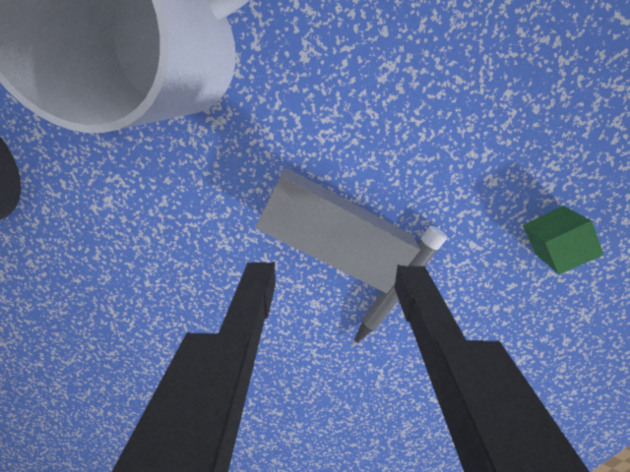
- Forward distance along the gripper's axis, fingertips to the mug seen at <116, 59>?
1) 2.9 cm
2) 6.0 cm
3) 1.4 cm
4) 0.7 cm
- 2
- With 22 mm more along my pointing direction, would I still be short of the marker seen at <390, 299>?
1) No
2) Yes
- 2
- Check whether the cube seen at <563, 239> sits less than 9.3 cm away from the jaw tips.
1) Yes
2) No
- 2
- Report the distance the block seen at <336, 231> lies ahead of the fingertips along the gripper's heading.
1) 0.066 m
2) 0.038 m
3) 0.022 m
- 2
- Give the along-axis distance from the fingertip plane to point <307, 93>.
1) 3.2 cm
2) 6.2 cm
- 2
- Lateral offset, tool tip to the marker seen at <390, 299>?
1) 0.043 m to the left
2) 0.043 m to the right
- 2
